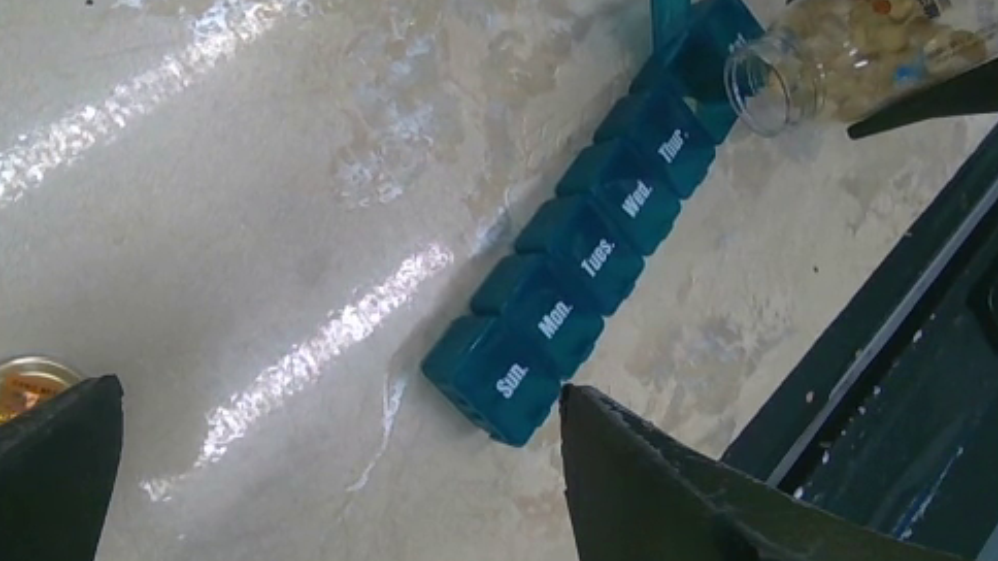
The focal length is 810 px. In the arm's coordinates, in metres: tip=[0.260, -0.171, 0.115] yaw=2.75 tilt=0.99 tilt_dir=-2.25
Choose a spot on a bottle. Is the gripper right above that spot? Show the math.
Bottle: at (930, 13)
Going straight down, the gripper lands at: (211, 376)
Error right in the image ≈ 0.221 m
Error up in the image ≈ 0.122 m
Image right, in the arm's axes = (cos(yaw), sin(yaw)) = (cos(2.75), sin(2.75)) = (-0.924, 0.382)
Image up, in the arm's axes = (-sin(yaw), cos(yaw)) = (-0.382, -0.924)
Move = error right × image right + error up × image up = 0.221 × (-0.924, 0.382) + 0.122 × (-0.382, -0.924) = (-0.251, -0.028) m
Target = tip + move = (0.260, -0.171) + (-0.251, -0.028) = (0.009, -0.199) m
Distance to move = √((-0.251)² + (-0.028)²) = 0.253 m
Lined up (within 0.02 m)? 0.253 ≥ 0.02, so no
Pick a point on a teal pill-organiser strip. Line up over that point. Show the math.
Teal pill-organiser strip: at (504, 359)
Going straight down, the gripper lands at: (211, 376)
Error right in the image ≈ 0.091 m
Error up in the image ≈ 0.005 m
Image right, in the arm's axes = (cos(yaw), sin(yaw)) = (cos(2.75), sin(2.75)) = (-0.924, 0.382)
Image up, in the arm's axes = (-sin(yaw), cos(yaw)) = (-0.382, -0.924)
Move = error right × image right + error up × image up = 0.091 × (-0.924, 0.382) + 0.005 × (-0.382, -0.924) = (-0.086, 0.030) m
Target = tip + move = (0.260, -0.171) + (-0.086, 0.030) = (0.174, -0.141) m
Distance to move = √((-0.086)² + 0.030²) = 0.091 m
Lined up to begin with (within 0.02 m)? 0.091 ≥ 0.02, so no
